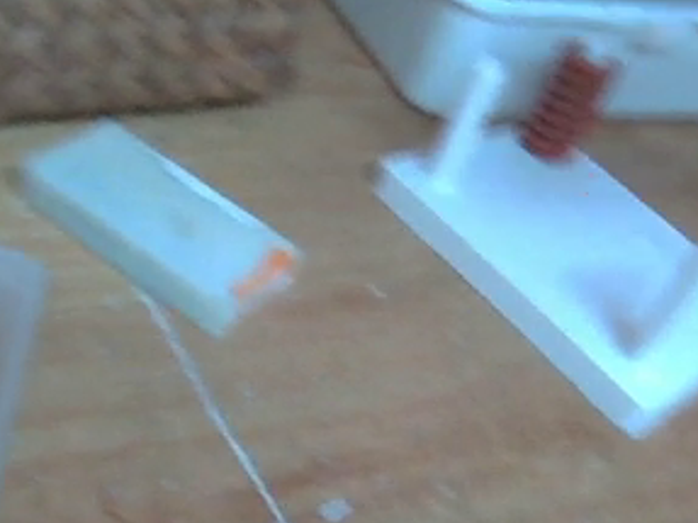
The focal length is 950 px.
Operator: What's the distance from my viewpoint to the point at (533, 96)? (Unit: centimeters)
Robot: 51.2 cm
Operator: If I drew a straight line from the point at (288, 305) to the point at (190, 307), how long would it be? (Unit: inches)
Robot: 1.7 in
